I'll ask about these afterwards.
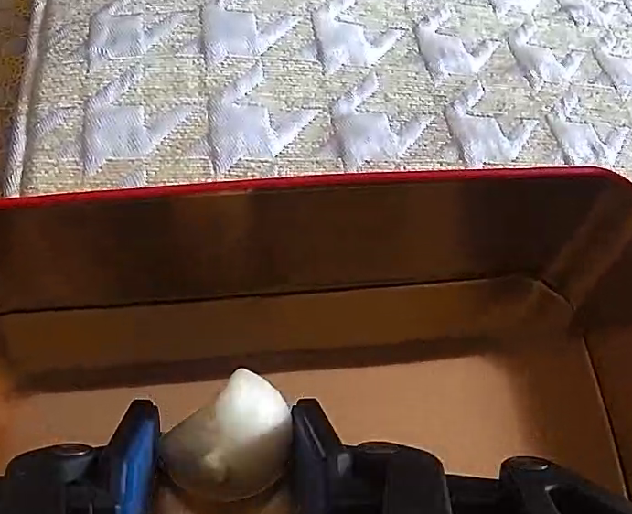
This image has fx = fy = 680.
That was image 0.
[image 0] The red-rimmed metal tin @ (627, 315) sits 16.4 cm from the camera.
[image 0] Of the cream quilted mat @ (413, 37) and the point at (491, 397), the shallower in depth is the point at (491, 397).
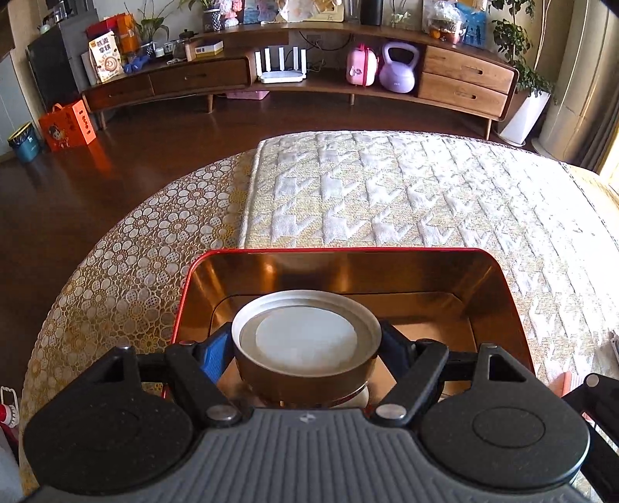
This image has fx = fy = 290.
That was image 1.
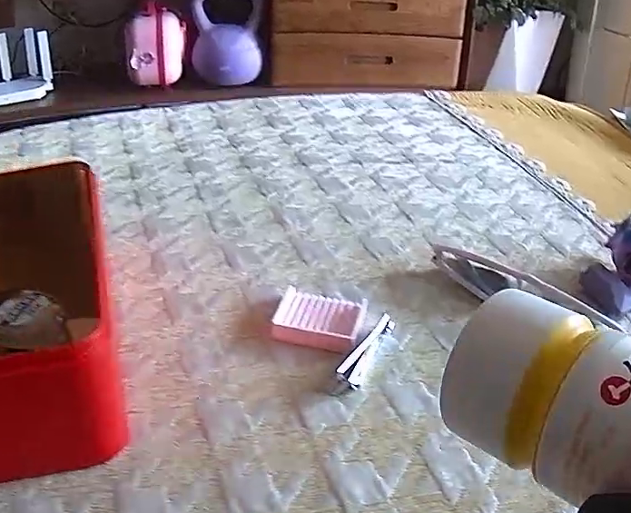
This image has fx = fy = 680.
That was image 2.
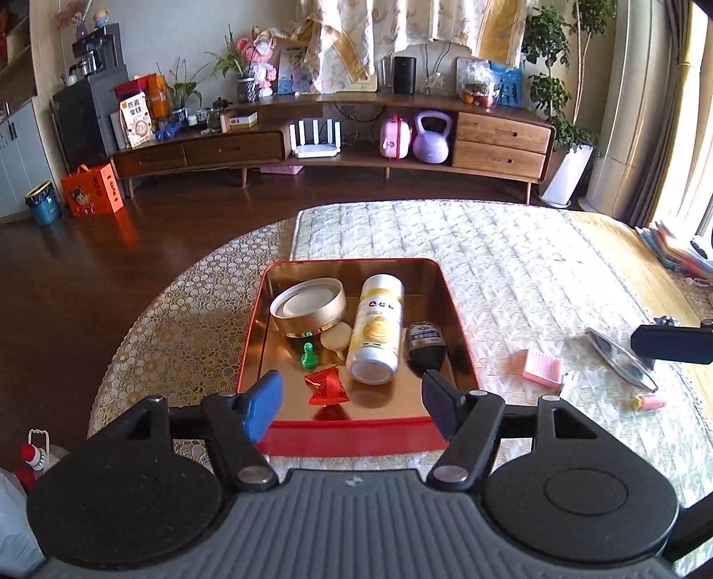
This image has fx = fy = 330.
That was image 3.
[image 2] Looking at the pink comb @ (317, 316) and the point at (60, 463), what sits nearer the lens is the point at (60, 463).
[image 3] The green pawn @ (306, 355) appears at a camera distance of 30.3 cm.
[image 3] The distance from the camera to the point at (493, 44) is 120.2 cm.
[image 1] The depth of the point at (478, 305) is 16.4 cm.
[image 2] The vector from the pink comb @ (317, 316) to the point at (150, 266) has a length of 11.1 cm.
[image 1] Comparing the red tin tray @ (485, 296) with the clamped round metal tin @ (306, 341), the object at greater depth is the red tin tray.
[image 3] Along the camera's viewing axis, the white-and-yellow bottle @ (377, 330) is 28.3 cm out.
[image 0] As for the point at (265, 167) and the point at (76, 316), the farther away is the point at (265, 167).
